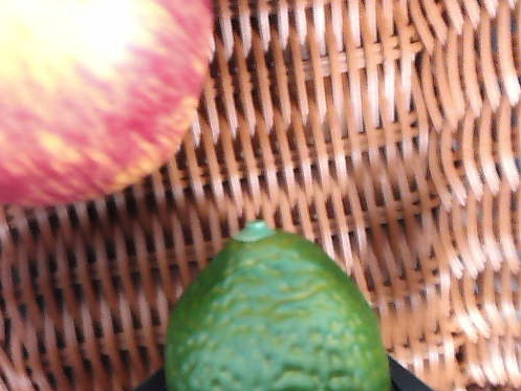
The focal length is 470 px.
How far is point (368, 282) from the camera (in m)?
0.150
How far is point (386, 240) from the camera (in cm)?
14.8
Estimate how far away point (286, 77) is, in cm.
14.0
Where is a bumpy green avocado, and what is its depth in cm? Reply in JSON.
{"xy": [281, 378], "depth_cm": 8.3}
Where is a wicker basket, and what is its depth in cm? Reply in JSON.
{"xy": [485, 210], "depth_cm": 13.1}
